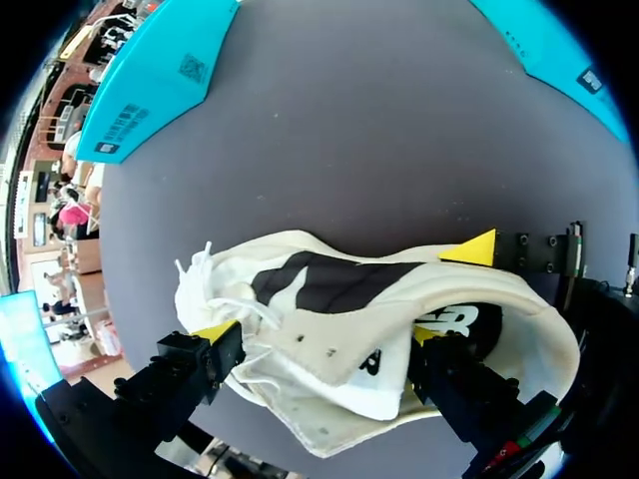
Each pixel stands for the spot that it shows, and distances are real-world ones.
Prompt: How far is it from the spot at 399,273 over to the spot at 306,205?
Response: They're about 10 centimetres apart.

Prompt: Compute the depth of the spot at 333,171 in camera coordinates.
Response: The spot at 333,171 sits about 16 centimetres away.

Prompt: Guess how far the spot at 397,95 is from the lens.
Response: It's 14 centimetres away.

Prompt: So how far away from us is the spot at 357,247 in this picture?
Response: 16 centimetres, roughly.

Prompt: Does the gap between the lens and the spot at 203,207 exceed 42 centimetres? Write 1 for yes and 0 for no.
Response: 0

